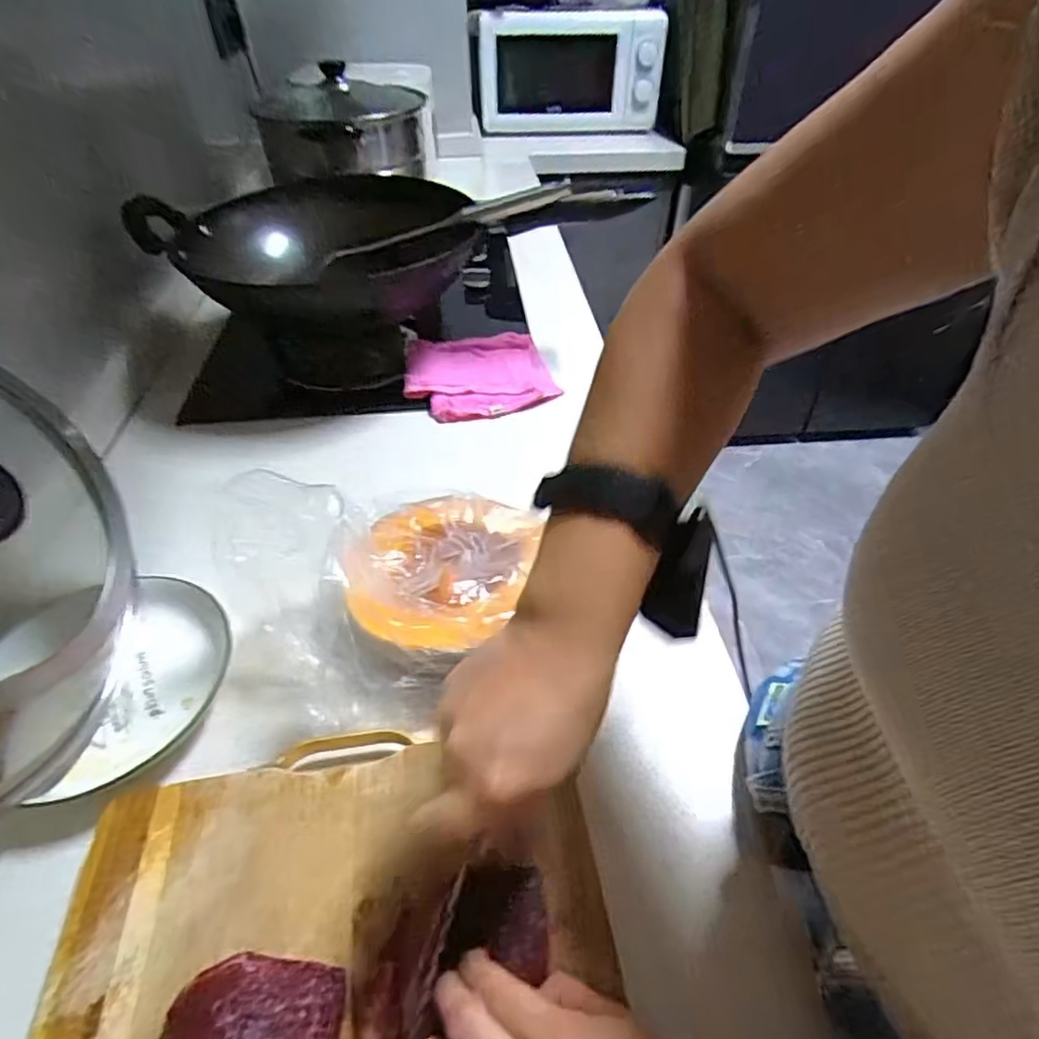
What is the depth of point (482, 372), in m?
0.733
